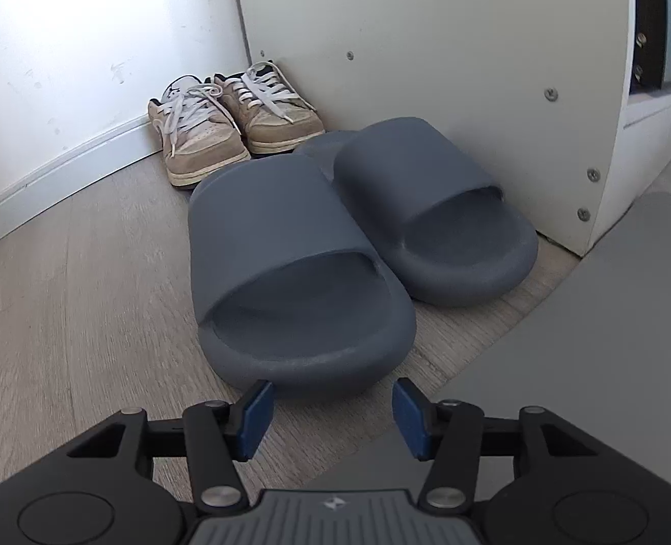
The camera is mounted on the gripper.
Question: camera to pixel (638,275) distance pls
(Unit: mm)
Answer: 210 millimeters

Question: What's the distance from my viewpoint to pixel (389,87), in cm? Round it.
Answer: 33 centimeters

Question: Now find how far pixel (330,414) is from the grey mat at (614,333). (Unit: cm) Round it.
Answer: 17 centimeters

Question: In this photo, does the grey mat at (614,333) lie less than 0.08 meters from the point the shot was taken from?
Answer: no

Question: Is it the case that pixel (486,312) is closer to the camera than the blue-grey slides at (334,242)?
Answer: no

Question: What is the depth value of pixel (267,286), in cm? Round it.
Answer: 18 centimeters

